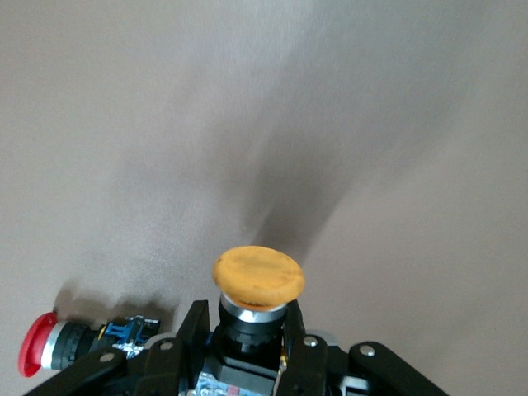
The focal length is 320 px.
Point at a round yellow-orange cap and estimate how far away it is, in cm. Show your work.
Position in the image: (259, 276)
Opposite edges: (215, 262), (301, 291)
Span in pixels = √((301 - 215)² + (291 - 262)²) = 91 px
Physical span ≈ 3.7 cm
Depth = focal length · physical span / span in pixels = 320 · 3.7 / 91 = 13.0 cm
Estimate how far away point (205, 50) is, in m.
0.179
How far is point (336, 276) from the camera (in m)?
0.224
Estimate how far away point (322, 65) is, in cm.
18.4
